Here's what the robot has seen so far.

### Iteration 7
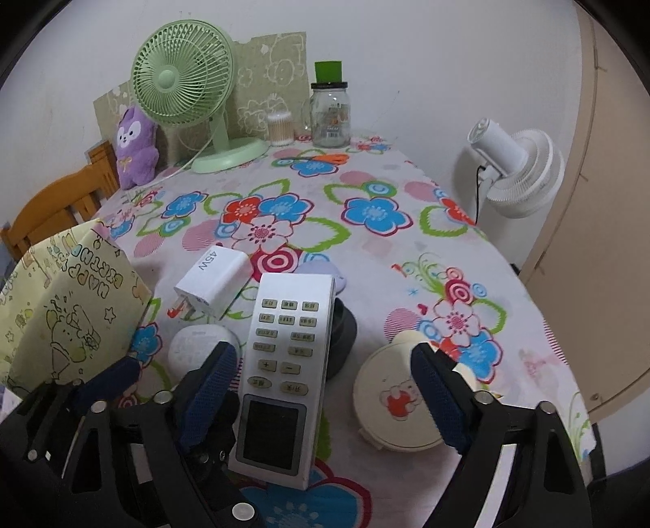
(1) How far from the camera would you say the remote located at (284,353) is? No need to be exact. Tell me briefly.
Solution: 12 centimetres from the camera.
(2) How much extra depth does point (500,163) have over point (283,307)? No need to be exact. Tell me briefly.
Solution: Looks like 33 centimetres.
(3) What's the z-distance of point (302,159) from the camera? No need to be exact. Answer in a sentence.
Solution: Its depth is about 42 centimetres.

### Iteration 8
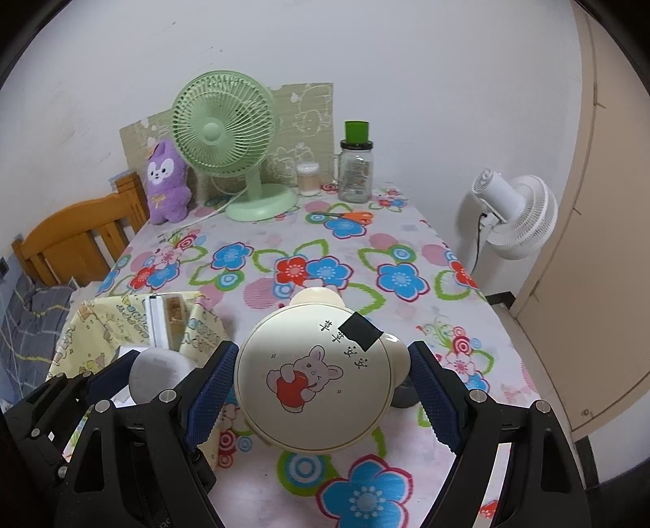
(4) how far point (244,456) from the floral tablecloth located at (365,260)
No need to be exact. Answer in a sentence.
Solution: I'd say 32 centimetres.
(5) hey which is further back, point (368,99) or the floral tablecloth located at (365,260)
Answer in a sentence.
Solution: Point (368,99) sits farther back.
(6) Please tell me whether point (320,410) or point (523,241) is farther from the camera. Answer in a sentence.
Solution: Point (523,241) is further.
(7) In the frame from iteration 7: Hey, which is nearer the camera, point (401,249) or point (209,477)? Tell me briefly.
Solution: Point (209,477), it seems.
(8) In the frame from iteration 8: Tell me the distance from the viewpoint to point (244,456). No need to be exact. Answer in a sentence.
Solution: It's 19 centimetres away.
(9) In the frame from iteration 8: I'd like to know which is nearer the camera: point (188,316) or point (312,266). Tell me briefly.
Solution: Looks like point (188,316).
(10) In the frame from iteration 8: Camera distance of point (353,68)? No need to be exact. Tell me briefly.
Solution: 45 centimetres from the camera.
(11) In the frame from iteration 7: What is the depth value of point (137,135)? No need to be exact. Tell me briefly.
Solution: Roughly 39 centimetres.
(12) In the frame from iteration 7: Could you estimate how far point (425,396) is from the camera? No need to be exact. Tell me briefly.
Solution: 9 centimetres.
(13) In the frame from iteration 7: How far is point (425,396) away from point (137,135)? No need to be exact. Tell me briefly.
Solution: Straight line: 67 centimetres.
